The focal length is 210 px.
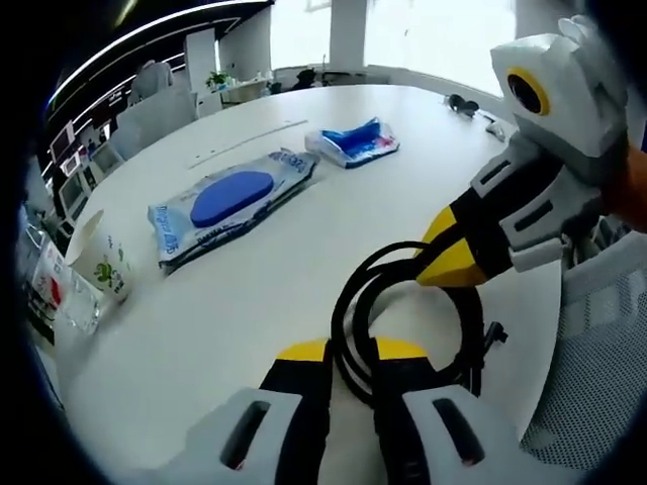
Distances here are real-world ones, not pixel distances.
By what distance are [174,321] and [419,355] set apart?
0.598ft

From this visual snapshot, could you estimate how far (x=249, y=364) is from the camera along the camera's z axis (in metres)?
0.12

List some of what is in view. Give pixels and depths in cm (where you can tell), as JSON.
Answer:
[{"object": "white table", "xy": [253, 293], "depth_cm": 15.5}, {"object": "small blue packet", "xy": [354, 140], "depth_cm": 30.5}, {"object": "paper cup", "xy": [101, 265]}]

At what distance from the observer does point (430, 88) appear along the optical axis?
1.69 m

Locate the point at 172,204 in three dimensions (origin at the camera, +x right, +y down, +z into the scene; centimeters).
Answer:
(-21.9, -5.7, 20.4)

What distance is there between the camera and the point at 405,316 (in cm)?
14.6

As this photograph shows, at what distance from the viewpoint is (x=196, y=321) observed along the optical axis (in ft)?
0.44

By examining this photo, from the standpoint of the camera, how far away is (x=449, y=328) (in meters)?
0.14

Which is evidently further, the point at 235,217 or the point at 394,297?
the point at 235,217

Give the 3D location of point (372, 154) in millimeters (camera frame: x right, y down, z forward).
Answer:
(43, -144, 300)

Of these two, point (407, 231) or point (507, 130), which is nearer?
point (407, 231)

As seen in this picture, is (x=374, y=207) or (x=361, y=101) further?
(x=361, y=101)

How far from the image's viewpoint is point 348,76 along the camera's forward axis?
186.9 centimetres

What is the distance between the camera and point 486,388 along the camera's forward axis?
0.342 ft

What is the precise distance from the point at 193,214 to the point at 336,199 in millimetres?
166

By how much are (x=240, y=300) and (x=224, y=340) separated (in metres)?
0.03

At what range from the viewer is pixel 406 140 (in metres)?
0.37

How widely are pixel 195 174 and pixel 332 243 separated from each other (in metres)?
0.29
